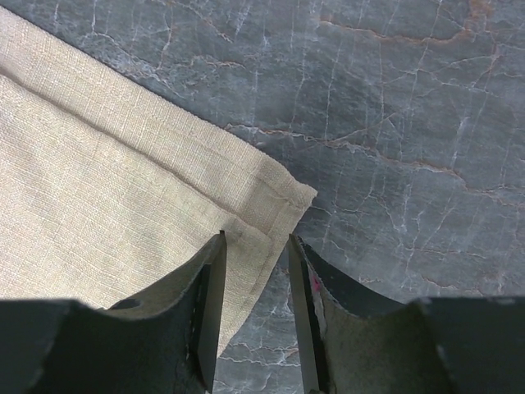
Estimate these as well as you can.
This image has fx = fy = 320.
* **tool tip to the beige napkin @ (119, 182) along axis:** 1.8 cm
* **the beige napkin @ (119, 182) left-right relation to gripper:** left
